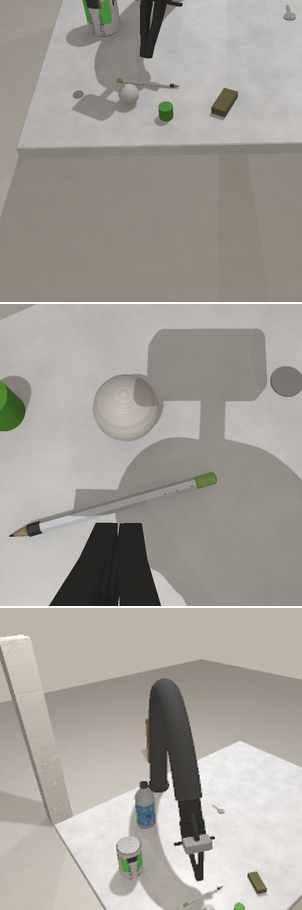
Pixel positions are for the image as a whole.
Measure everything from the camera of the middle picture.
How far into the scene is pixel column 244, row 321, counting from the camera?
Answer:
~21.4 cm
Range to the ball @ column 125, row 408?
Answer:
~15.9 cm
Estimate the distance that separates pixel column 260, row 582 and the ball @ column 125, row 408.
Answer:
~12.7 cm
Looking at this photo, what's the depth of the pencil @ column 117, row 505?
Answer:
~17.8 cm
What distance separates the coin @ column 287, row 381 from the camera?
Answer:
~20.1 cm
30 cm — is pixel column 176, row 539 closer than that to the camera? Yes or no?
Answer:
yes
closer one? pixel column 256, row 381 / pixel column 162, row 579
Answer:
pixel column 162, row 579
